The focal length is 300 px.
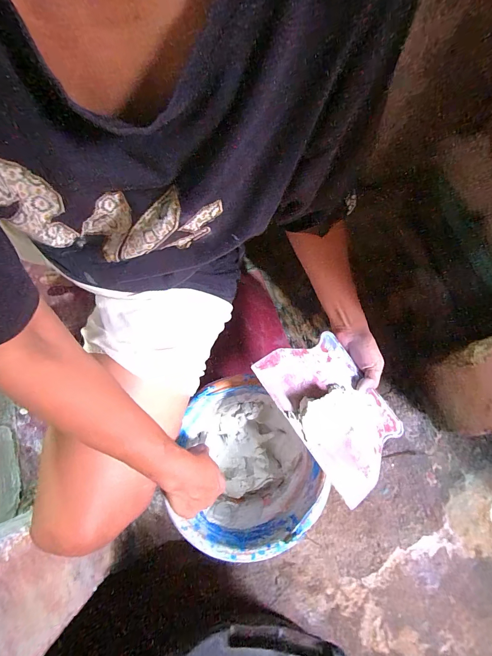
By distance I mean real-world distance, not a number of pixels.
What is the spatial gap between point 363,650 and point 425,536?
22.7cm

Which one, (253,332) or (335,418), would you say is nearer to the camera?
(335,418)

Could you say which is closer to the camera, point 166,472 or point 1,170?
point 1,170

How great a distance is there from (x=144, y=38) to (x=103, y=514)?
1.347 ft

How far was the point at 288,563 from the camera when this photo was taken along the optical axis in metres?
0.57

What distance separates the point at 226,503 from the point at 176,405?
245 mm

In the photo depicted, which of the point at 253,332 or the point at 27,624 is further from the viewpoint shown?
the point at 253,332

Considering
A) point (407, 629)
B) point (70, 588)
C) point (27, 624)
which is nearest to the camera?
point (27, 624)

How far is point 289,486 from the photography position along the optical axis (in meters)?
0.51

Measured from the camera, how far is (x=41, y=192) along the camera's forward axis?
0.770 ft

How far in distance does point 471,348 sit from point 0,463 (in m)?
0.86

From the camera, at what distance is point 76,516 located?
32.5 centimetres

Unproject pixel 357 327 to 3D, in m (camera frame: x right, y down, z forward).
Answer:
(0.166, -0.001, 0.450)

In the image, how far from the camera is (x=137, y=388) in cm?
37.1

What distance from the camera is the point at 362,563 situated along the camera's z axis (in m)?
0.58

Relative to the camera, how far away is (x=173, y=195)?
23.9 centimetres

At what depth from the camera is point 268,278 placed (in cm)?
71.2

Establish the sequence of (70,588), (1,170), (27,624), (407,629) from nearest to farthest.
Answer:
(1,170) < (27,624) < (70,588) < (407,629)

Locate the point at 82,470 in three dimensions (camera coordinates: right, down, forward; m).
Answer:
(-0.182, 0.159, 0.340)

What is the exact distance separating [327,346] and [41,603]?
17.47 inches

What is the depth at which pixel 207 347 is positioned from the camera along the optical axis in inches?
18.81

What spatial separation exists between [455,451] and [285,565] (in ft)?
1.37

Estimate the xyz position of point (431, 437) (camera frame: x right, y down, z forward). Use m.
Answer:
(0.387, 0.229, 0.636)
